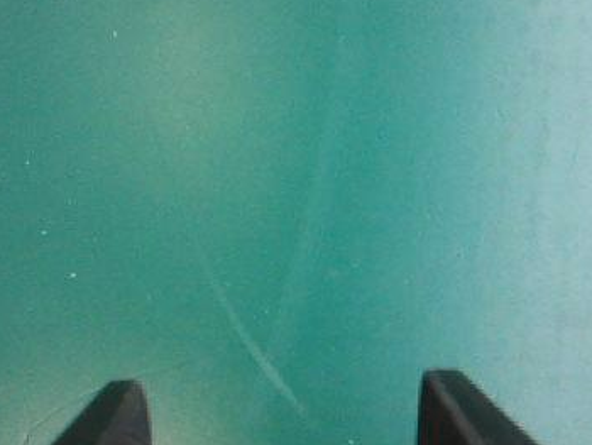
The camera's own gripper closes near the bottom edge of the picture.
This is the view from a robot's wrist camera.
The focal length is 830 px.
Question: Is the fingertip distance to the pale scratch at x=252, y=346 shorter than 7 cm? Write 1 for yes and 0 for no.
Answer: 0

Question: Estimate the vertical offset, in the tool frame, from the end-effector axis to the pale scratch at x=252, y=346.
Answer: 5.7 cm down

